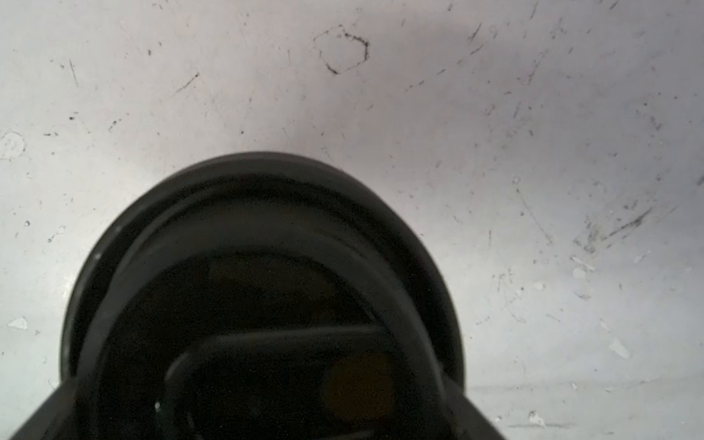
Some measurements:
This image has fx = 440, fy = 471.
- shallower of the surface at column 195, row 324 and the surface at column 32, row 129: the surface at column 195, row 324
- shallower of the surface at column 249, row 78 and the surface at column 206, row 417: the surface at column 206, row 417
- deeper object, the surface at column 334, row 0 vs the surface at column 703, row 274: the surface at column 703, row 274
